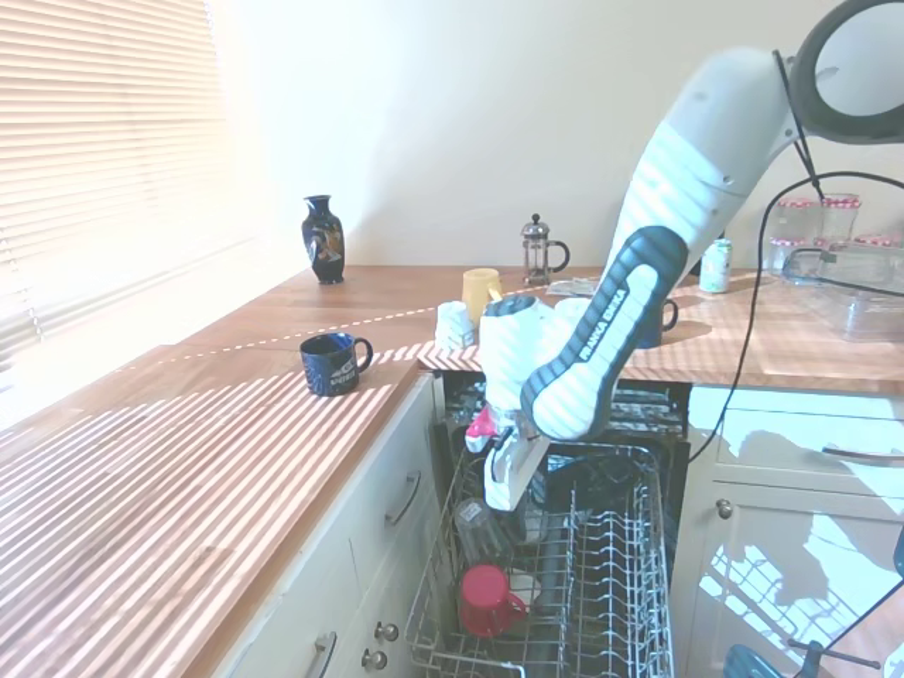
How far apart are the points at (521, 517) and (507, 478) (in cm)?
10.9
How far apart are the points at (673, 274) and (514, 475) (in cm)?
33.2
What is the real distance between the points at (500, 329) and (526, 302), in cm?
4.8
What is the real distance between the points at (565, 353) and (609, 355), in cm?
4.4
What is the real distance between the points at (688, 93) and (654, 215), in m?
0.112
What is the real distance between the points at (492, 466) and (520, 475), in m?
0.064
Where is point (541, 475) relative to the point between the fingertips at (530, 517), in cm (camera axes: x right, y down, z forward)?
1.8, -6.3, 0.6
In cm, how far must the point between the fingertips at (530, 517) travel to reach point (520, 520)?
7.3
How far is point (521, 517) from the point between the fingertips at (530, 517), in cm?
7.4
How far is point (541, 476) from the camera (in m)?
0.859
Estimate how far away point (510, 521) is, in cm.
79.7
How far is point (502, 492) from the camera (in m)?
0.716
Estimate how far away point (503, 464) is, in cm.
71.0
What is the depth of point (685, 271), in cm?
54.7
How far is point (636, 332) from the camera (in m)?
0.555
